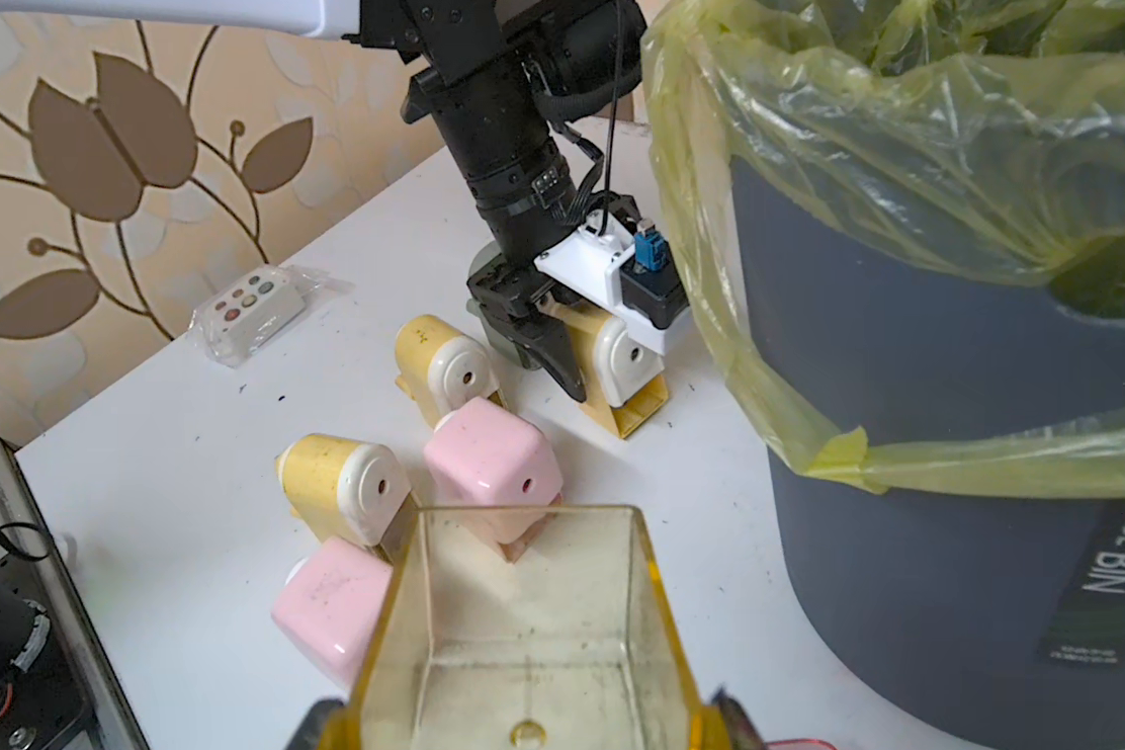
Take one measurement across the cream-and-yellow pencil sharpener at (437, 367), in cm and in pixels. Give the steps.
Physical size: about 6.9 cm
Opposite edges: (397, 381), (488, 350)
Size in the image = sqrt((488 - 397)^2 + (381 - 350)^2) = 96 px
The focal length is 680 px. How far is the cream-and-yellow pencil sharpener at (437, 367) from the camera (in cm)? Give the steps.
Depth = focal length * physical size / size in the image = 680 * 6.9 / 96 = 48.9 cm
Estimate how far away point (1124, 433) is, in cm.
14.2
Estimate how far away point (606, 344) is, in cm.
42.5
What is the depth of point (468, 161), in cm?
37.5
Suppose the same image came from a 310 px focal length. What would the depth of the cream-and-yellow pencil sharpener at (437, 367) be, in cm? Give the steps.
Depth = focal length * physical size / size in the image = 310 * 6.9 / 96 = 22.3 cm
